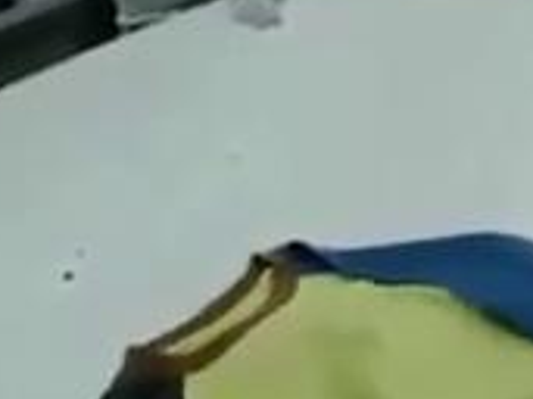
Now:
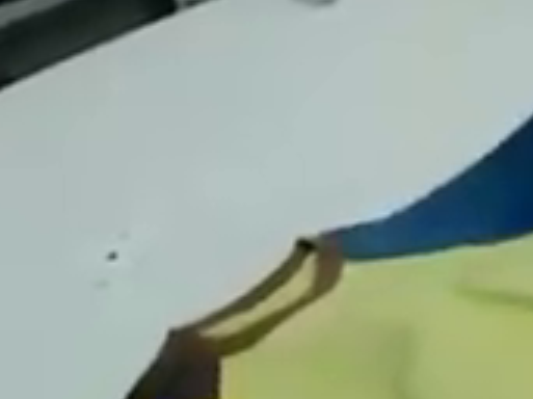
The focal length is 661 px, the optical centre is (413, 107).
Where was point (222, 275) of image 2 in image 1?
[174, 298]
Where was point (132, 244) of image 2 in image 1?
[86, 264]
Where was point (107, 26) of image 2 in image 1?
[45, 53]
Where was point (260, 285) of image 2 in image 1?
[217, 301]
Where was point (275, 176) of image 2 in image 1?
[227, 195]
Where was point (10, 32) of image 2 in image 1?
out of view
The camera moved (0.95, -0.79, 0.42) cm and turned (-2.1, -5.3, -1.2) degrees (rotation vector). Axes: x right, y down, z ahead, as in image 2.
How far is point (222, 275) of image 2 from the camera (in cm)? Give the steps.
Match in image 1: (174, 298)
Lens distortion: too large to triangulate
Depth by eye ≈ 45.5 cm
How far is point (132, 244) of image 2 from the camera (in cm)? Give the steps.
Match in image 1: (86, 264)
Lens distortion: too large to triangulate
Depth by eye ≈ 49.9 cm
